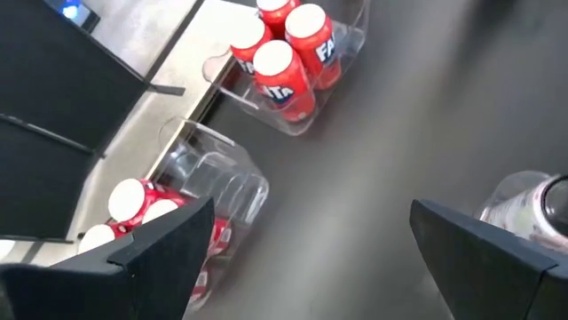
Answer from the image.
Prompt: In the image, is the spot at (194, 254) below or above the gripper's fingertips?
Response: below

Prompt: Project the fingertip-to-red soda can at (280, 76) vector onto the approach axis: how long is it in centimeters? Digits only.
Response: 29.3

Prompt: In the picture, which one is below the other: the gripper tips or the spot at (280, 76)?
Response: the gripper tips

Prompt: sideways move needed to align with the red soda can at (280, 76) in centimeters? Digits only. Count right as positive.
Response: -1.9

